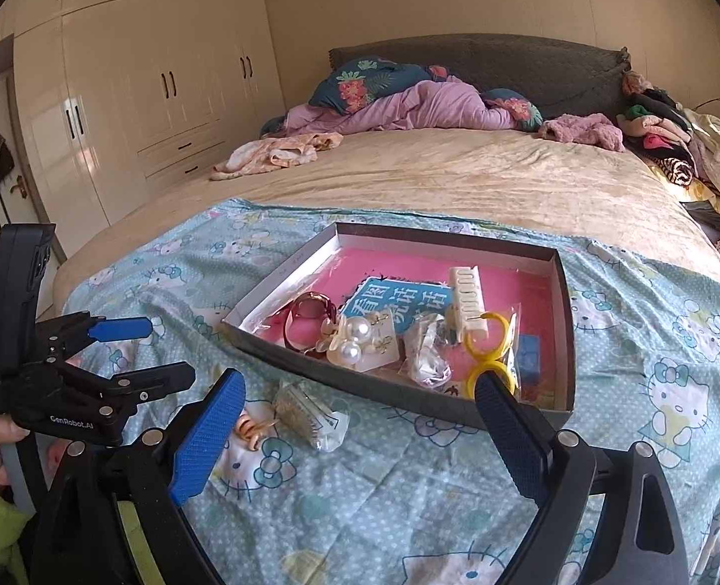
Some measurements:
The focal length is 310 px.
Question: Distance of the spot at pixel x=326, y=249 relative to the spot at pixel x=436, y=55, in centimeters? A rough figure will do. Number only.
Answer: 196

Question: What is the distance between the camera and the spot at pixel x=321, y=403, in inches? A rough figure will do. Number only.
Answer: 9

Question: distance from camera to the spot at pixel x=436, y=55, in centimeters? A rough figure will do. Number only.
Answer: 153

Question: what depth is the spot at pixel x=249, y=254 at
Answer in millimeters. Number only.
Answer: 455

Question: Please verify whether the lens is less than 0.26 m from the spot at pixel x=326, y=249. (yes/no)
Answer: No

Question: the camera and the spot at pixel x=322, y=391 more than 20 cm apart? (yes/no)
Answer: Yes

